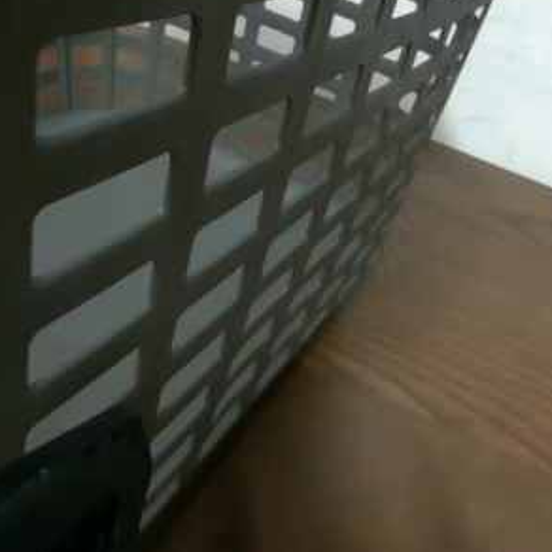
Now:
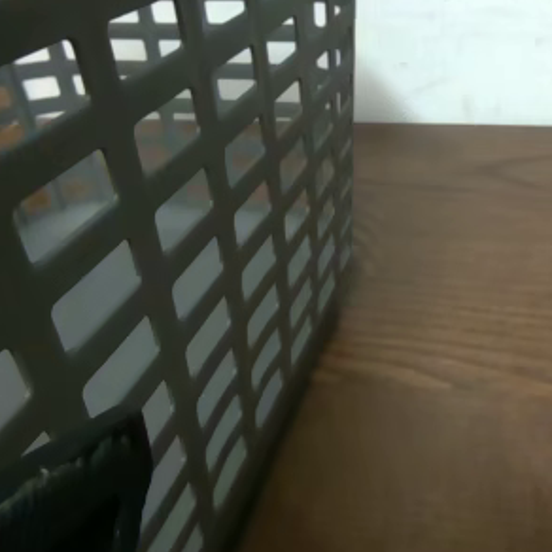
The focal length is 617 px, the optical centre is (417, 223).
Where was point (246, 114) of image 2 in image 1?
[379, 108]
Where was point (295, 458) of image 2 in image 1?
[267, 433]
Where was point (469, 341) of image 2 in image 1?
[457, 378]
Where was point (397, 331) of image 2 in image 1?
[392, 344]
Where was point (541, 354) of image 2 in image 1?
[521, 414]
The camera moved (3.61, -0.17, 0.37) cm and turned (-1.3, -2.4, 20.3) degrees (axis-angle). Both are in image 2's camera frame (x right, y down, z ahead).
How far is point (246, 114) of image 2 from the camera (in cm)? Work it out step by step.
Same point in image 1: (379, 108)
Lens distortion: small
Corrected for the turn = (379, 108) rotated by (1.3, 2.4, -20.3) degrees = (364, 110)
Shift in x = 364 - 246 = 118 px
Pixels from centre = 364 - 417 = -53 px
Depth = (focal length * move right - pixels from centre * move ahead) / shift = (617 * 3.61 - (-53) * 0.37) / 118 = (2227.37 - (-19.61)) / 118 = 2246.98 / 118 = 19.0 cm
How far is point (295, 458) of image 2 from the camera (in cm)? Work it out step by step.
Same point in image 1: (267, 433)
Lens distortion: small
Corrected for the turn = (267, 433) rotated by (1.3, 2.4, -20.3) degrees = (373, 450)
Shift in x = 373 - 295 = 78 px
Pixels from centre = 373 - 417 = -44 px
Depth = (focal length * move right - pixels from centre * move ahead) / shift = (617 * 3.61 - (-44) * 0.37) / 78 = (2227.37 - (-16.28)) / 78 = 2243.65 / 78 = 28.8 cm
